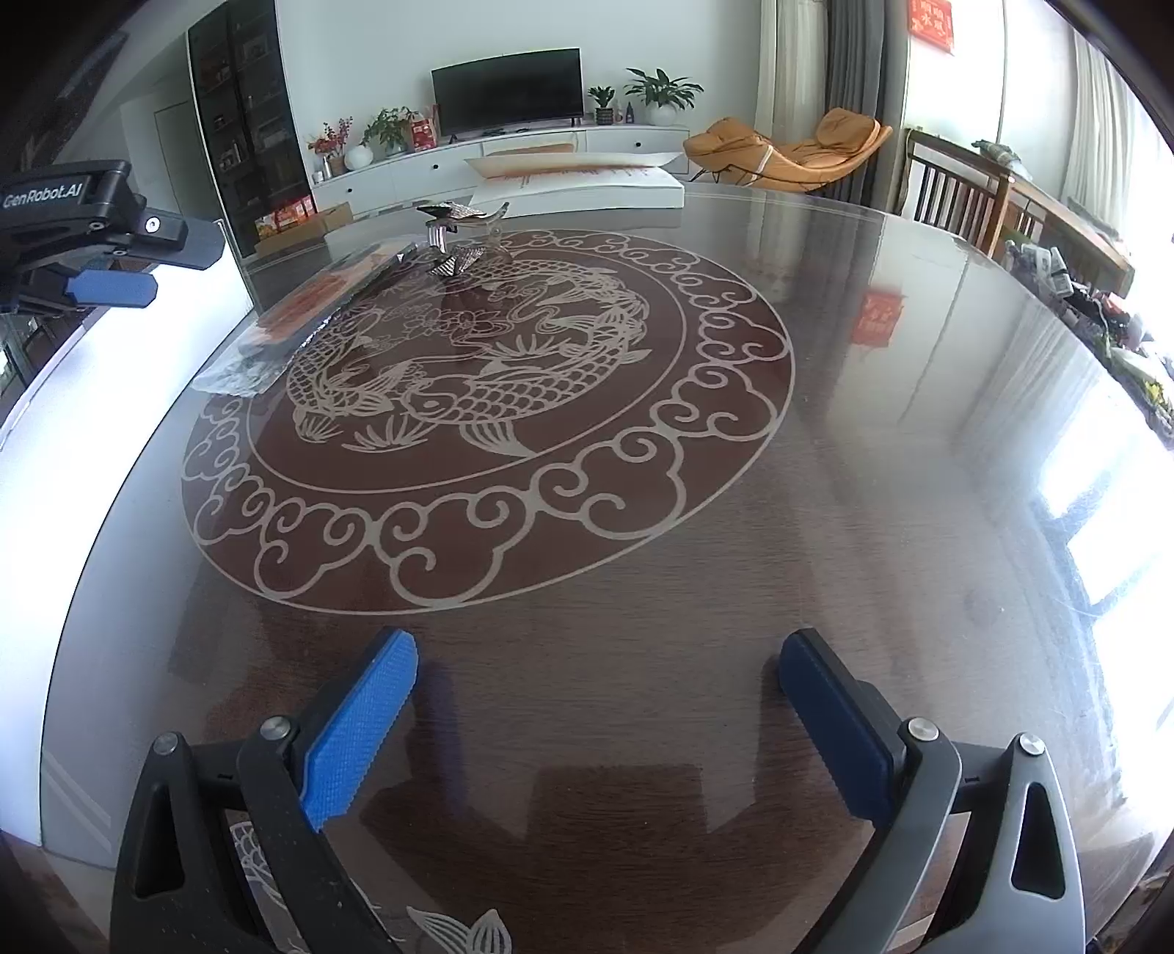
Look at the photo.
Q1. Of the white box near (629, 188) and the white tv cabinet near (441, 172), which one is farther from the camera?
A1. the white tv cabinet

